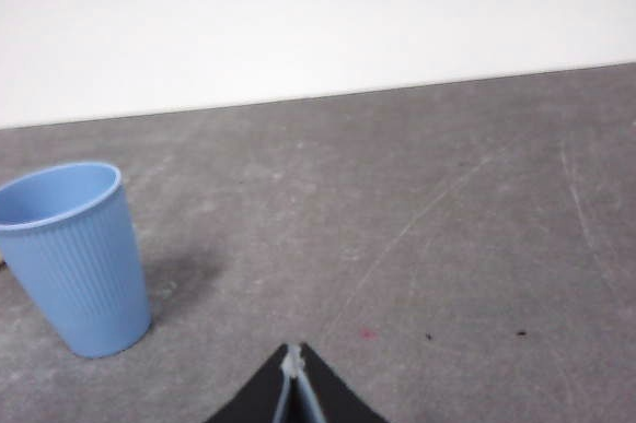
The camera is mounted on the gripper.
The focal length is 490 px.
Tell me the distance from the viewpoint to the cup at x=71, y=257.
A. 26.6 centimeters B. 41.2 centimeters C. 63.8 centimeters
A
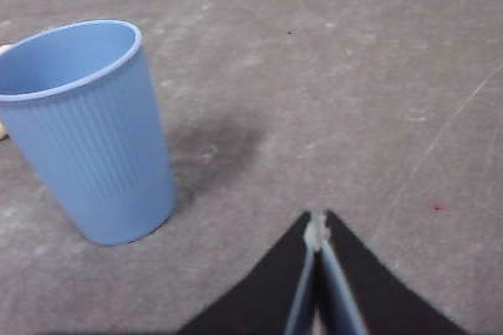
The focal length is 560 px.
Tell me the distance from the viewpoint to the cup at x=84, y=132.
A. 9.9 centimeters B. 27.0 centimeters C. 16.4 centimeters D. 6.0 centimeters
B
